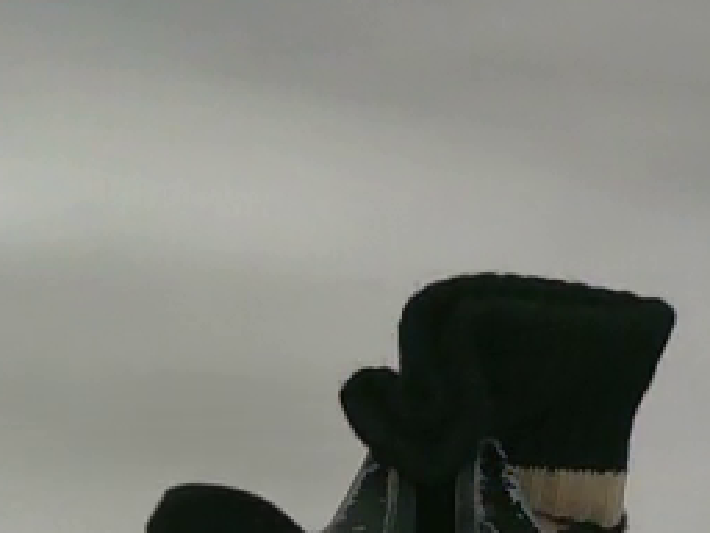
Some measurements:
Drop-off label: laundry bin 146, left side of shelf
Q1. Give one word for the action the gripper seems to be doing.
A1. Grasping

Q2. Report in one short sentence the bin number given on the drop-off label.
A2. The bin number is 146.

Q3. How do the point at (148, 254) and the sock at (539, 356) compare, which is closer to the camera?
A3. sock at (539, 356)

Q4. Compute the norm of the vector from the point at (128, 106) to the sock at (539, 356). Answer in inches. Leave out the unit.
A4. 16.5

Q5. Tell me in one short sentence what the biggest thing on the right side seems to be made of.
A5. It seems to be made of knitted fabric.

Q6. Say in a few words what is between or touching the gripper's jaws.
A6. A black item with a beige band

